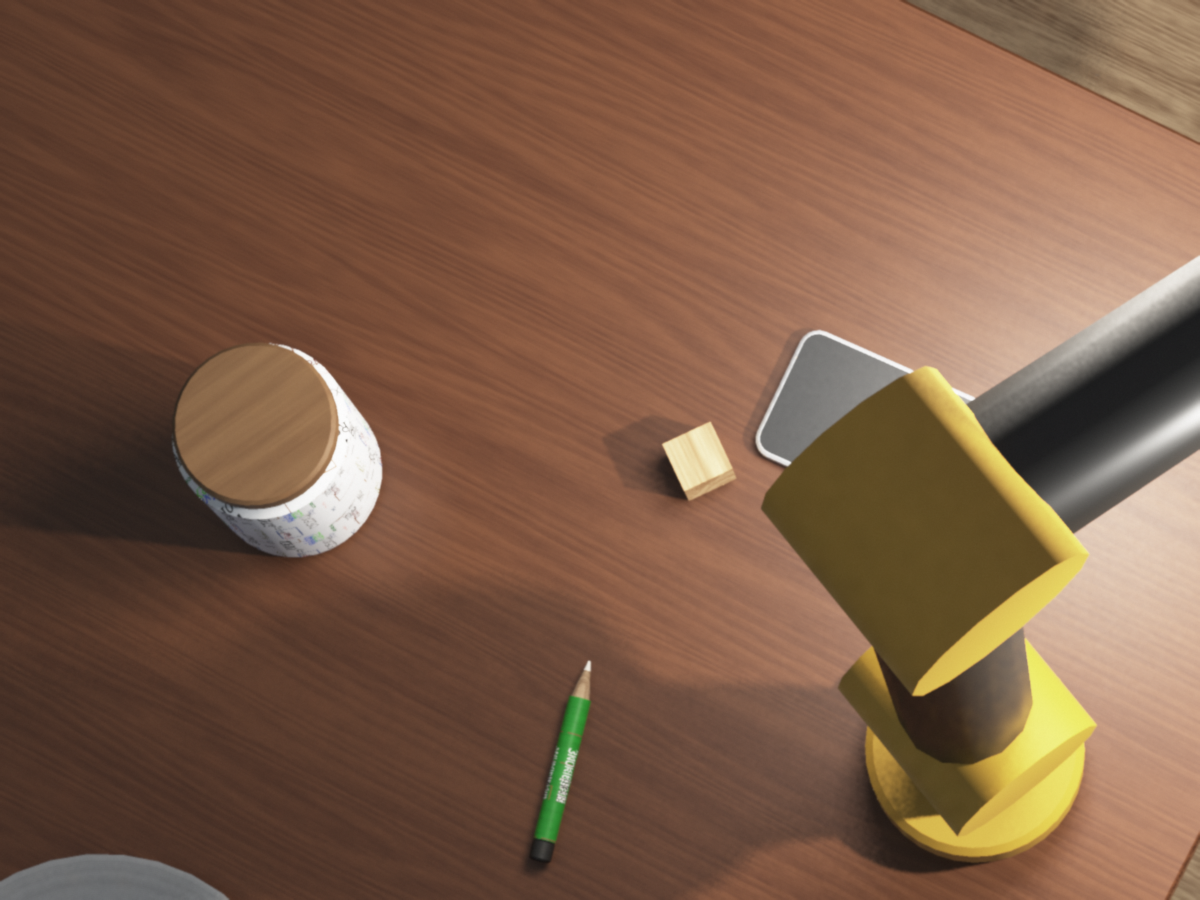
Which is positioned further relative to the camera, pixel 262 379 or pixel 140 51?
pixel 140 51

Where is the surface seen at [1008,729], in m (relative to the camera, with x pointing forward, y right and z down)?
(2.116, 0.185, 0.127)

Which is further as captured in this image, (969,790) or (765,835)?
(765,835)

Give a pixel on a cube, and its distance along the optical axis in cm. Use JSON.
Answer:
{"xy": [699, 461], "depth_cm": 240.0}

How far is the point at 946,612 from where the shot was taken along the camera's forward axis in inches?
66.83

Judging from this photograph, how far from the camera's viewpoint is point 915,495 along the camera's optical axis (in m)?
1.70

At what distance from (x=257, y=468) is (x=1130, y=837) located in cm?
48.0

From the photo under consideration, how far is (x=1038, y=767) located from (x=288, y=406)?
419 mm

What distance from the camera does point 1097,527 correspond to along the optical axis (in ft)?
7.87

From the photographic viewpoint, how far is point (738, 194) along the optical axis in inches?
96.62

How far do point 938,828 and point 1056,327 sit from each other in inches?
10.80

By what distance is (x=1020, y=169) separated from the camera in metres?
2.44

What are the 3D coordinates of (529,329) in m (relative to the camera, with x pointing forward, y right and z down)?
(2.452, -0.037, -0.063)

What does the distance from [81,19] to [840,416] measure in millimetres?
467

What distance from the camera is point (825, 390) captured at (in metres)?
2.42

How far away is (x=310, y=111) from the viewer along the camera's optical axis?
8.161 ft

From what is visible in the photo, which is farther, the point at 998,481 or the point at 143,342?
the point at 143,342

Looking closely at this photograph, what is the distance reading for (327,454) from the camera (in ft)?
7.58
